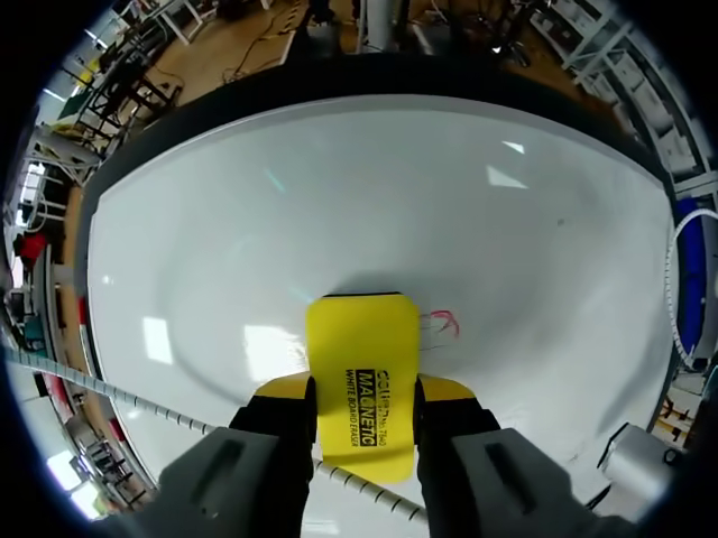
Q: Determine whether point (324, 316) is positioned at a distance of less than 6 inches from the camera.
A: Yep.
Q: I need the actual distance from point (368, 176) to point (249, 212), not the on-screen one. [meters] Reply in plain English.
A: As the crow flies, point (368, 176) to point (249, 212) is 0.074 meters.
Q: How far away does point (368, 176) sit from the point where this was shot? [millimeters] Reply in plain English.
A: Point (368, 176) appears at a camera distance of 126 millimeters.
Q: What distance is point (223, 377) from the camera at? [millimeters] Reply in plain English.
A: From where the picture was taken, point (223, 377) is about 127 millimeters away.
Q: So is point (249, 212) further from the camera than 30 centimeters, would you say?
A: Nope.
